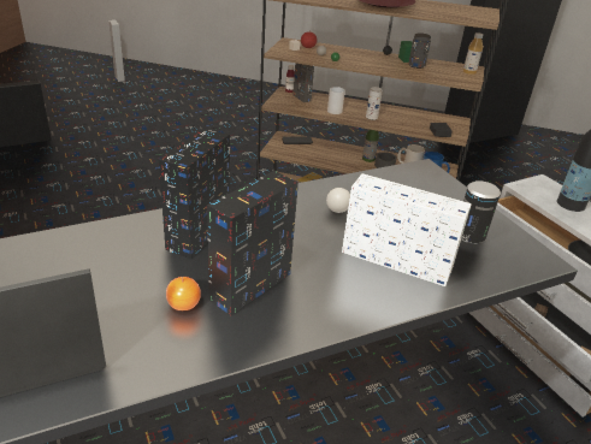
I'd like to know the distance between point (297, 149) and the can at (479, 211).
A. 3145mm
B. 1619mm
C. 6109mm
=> B
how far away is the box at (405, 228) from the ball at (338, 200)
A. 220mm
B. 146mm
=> A
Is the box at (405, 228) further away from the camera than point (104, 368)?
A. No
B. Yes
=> B
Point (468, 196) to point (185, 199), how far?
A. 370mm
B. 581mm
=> B
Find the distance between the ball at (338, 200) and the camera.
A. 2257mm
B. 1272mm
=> B
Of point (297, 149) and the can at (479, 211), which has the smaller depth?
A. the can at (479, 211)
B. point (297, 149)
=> A
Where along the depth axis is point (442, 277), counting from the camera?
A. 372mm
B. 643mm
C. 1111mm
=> C
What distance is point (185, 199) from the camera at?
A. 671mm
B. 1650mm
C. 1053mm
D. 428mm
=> C
